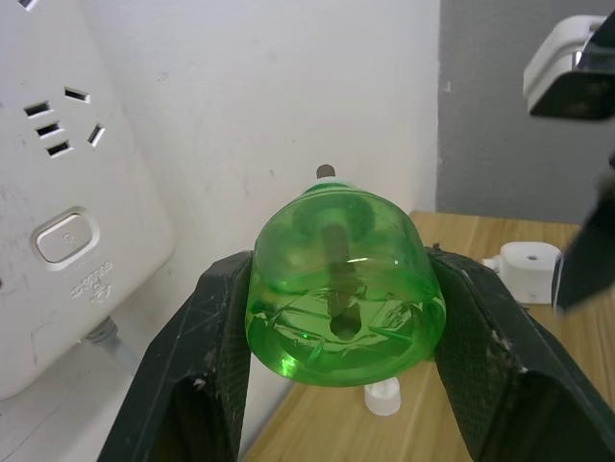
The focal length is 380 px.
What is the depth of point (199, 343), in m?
0.06
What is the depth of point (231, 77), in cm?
23.2
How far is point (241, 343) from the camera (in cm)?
7.6
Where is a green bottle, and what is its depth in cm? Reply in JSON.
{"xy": [347, 312], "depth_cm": 7.4}
